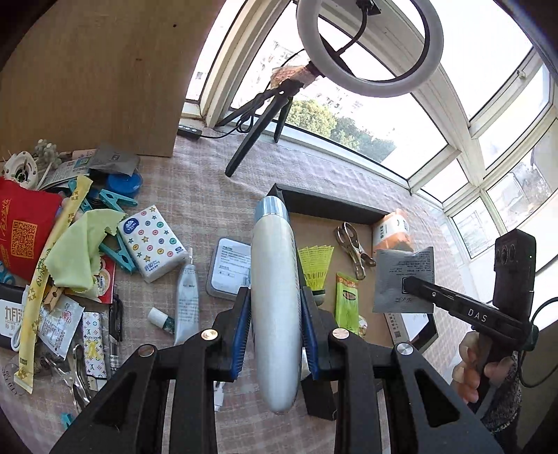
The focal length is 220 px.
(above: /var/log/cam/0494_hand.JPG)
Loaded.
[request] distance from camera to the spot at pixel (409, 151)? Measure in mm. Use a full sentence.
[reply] The estimated depth of the spot at pixel (409, 151) from the camera is 662 mm.
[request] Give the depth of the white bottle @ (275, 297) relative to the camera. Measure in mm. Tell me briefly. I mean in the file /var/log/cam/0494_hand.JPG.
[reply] The depth of the white bottle @ (275, 297) is 103 mm.
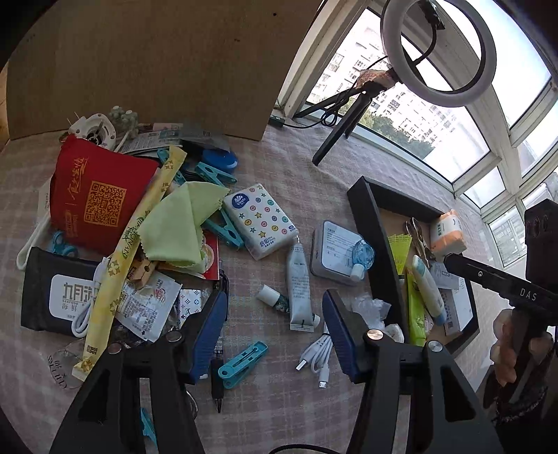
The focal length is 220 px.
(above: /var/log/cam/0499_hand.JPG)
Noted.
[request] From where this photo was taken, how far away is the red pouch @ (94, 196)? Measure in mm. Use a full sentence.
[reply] The range from the camera to the red pouch @ (94, 196) is 132 mm.
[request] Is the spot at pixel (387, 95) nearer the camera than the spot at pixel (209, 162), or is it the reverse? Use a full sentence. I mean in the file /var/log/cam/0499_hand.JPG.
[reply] Of the spot at pixel (387, 95) and the spot at pixel (209, 162), the lower depth value goes to the spot at pixel (209, 162).
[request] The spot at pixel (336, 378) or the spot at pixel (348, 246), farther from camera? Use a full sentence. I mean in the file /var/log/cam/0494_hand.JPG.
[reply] For the spot at pixel (336, 378) versus the spot at pixel (348, 246), the deeper object is the spot at pixel (348, 246).
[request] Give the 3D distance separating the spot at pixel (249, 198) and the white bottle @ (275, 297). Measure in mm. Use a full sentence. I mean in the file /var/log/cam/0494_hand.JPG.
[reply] The spot at pixel (249, 198) and the white bottle @ (275, 297) sit about 250 mm from each other.
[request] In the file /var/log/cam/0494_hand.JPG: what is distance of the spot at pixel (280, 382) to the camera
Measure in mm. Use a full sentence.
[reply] In camera coordinates, the spot at pixel (280, 382) has a depth of 77 mm.
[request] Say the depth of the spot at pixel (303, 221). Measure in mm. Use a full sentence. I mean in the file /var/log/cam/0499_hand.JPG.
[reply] The camera sees the spot at pixel (303, 221) at a depth of 280 mm.
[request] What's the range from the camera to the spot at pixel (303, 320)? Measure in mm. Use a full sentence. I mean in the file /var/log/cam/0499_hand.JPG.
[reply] By my estimate, the spot at pixel (303, 320) is 192 mm from the camera.
